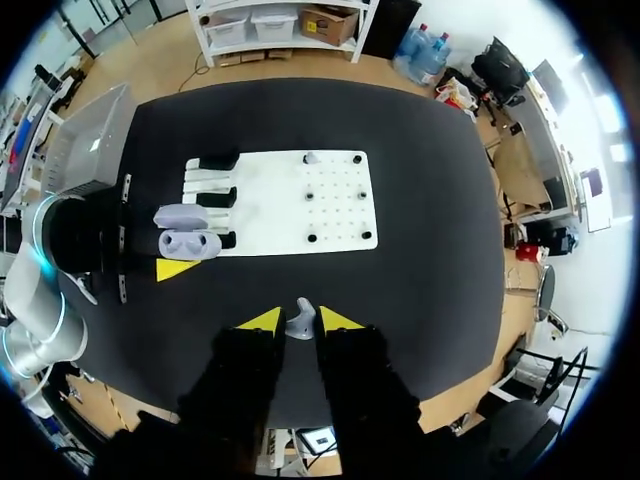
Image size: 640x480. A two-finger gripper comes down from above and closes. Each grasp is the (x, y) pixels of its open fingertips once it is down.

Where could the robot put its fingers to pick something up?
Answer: [[298, 163], [322, 163]]

